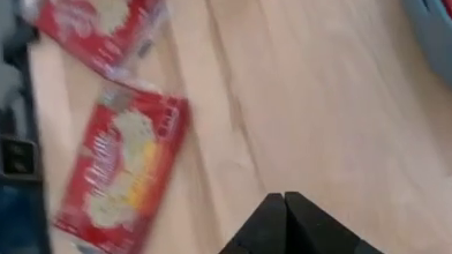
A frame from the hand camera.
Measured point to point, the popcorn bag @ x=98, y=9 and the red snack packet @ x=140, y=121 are 143 millimeters apart.
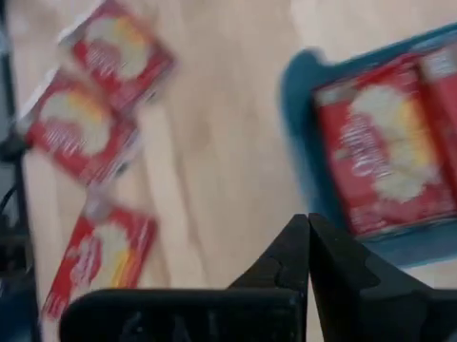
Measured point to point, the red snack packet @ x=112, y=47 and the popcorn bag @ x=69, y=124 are 121 millimeters apart.
